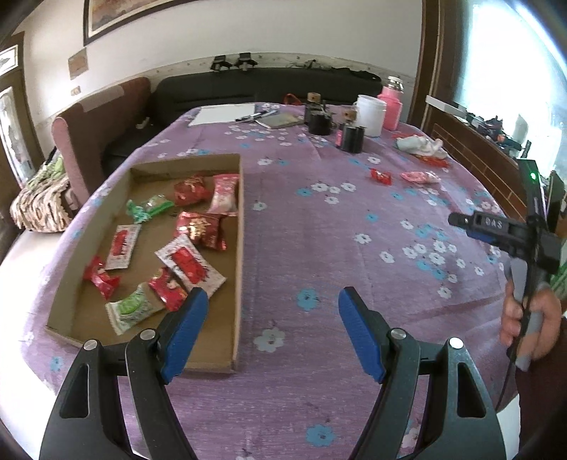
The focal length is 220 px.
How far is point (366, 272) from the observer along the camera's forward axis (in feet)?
0.722

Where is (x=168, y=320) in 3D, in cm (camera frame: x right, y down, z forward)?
(-4.4, 3.7, 8.0)

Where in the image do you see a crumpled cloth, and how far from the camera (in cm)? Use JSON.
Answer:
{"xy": [418, 145], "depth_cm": 41.3}

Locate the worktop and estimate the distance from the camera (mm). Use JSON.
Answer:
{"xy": [319, 230], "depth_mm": 264}

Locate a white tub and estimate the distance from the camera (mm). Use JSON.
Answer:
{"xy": [370, 115], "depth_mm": 474}

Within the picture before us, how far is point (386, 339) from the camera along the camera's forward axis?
2.70 inches

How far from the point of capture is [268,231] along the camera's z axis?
261mm

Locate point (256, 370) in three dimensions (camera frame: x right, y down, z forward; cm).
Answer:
(-1.3, 11.1, 15.0)

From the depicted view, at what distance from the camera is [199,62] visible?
1283mm

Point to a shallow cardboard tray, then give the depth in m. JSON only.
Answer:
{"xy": [241, 212], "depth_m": 0.228}

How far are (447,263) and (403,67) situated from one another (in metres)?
1.981

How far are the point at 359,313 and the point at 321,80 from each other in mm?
1660

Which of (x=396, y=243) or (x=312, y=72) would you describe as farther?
(x=312, y=72)

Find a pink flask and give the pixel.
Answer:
(390, 108)

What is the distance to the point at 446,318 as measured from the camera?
0.171 metres

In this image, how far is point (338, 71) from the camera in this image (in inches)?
50.38

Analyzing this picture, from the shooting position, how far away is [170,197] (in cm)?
29.9

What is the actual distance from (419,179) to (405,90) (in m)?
1.773

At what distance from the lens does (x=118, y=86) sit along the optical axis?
1001 millimetres

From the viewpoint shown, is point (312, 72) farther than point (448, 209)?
Yes

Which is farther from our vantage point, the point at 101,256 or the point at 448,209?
the point at 448,209

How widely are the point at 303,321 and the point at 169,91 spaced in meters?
1.761
